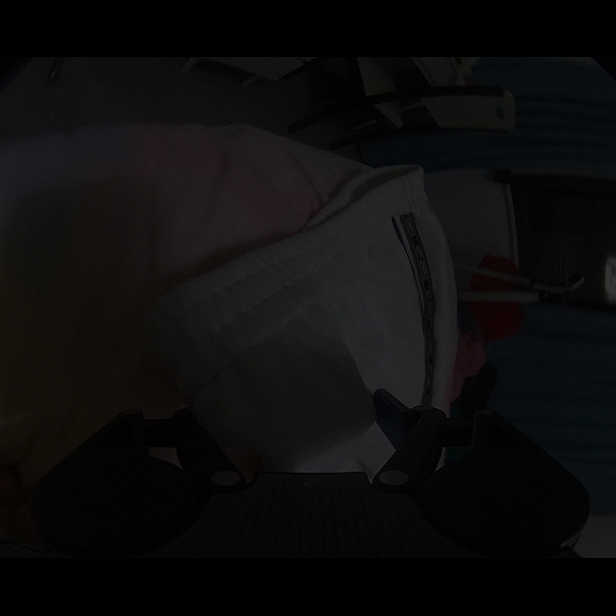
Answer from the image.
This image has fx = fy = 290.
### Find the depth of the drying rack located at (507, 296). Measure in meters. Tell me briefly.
The depth at the drying rack located at (507, 296) is 1.0m.

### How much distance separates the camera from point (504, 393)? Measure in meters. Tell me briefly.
By my estimate, point (504, 393) is 1.6m from the camera.

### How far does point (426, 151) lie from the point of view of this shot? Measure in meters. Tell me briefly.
Looking through the camera, point (426, 151) is about 1.4m away.

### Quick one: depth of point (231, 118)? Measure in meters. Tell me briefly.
Along the camera's viewing axis, point (231, 118) is 0.9m out.

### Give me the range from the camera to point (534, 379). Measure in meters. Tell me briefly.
The camera sees point (534, 379) at a depth of 1.5m.

